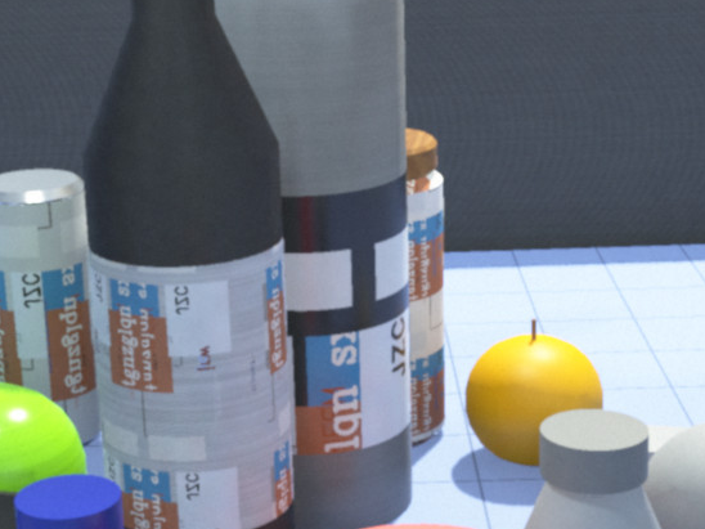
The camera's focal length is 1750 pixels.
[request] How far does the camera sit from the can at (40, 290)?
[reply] About 83 cm.
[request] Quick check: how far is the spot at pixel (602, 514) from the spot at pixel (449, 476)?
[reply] About 34 cm.
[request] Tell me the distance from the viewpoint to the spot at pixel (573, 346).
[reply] About 83 cm.
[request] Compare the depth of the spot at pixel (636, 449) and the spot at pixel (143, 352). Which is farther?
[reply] The spot at pixel (143, 352).
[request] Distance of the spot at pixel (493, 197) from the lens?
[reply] About 117 cm.
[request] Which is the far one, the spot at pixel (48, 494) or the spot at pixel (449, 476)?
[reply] The spot at pixel (449, 476).
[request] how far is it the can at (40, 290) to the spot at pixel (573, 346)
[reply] About 25 cm.
